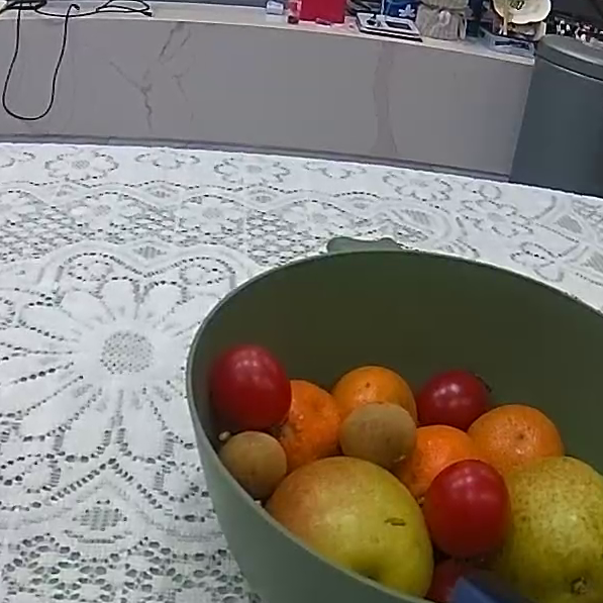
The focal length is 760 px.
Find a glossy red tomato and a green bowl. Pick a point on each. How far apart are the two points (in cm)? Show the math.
Glossy red tomato: pixel (252, 393), depth ~ 26.6 cm
Green bowl: pixel (420, 315), depth ~ 33.1 cm
Gap across the image ~ 8.8 cm
Depth gap = 33.1 - 26.6 = 6.5 cm
Total distance = sqrt(gap across the image**2 + depth gap**2) = sqrt(8.8**2 + 6.5**2) = 10.9 cm
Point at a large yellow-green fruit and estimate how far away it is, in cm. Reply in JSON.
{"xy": [572, 547], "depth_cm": 22.7}
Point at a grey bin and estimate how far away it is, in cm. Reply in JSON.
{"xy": [583, 87], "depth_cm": 137.4}
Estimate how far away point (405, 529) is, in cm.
23.1
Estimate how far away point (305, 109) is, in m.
1.694
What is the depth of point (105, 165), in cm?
59.2
